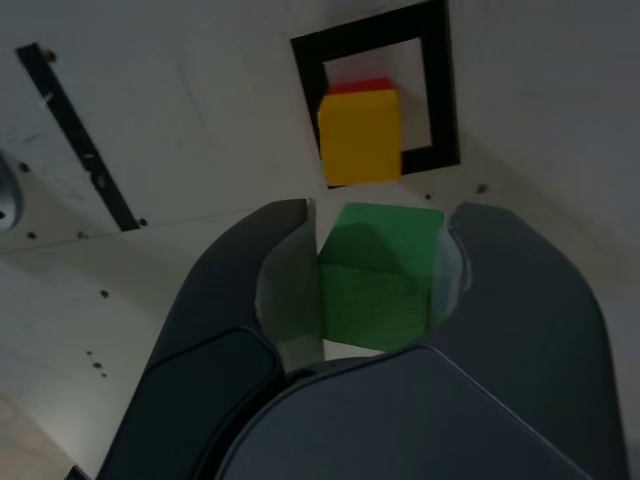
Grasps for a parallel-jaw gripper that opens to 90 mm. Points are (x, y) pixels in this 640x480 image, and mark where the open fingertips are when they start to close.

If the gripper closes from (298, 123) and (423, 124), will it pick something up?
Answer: Yes

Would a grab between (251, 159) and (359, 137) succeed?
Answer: No

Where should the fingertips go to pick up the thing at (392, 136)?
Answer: [[307, 134], [416, 127]]

